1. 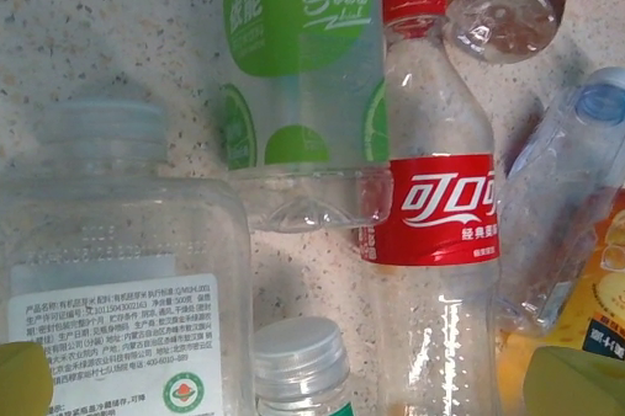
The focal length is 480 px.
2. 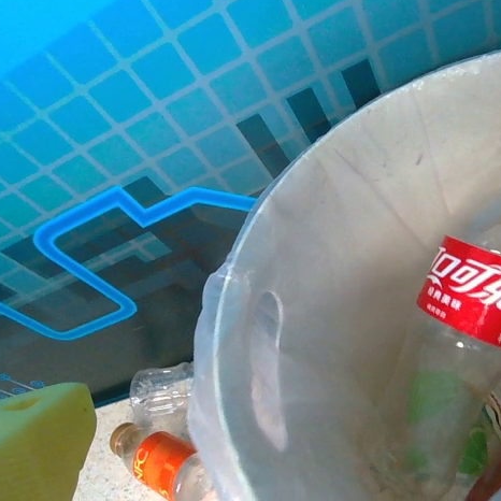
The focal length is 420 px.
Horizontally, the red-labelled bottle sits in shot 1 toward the right.
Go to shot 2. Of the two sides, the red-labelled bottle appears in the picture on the right.
